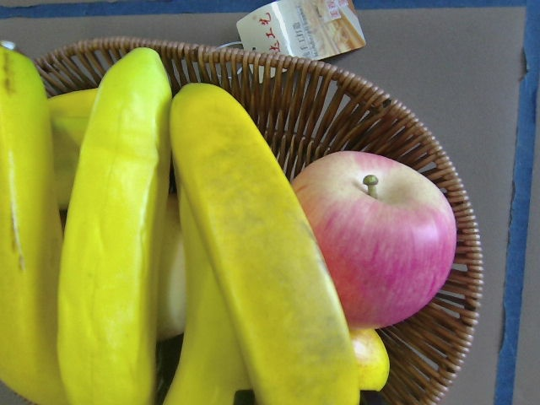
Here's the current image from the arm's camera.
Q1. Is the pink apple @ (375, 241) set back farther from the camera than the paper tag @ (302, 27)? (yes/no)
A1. No.

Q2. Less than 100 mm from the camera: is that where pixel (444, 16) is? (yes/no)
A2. No.

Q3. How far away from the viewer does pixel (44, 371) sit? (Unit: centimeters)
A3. 16.2 cm or so.

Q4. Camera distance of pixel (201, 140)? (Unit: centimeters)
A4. I'd say 15.1 cm.

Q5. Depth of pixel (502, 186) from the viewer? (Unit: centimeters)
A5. Somewhere near 22.7 cm.

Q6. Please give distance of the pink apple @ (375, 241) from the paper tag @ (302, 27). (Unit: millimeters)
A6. roughly 149 mm

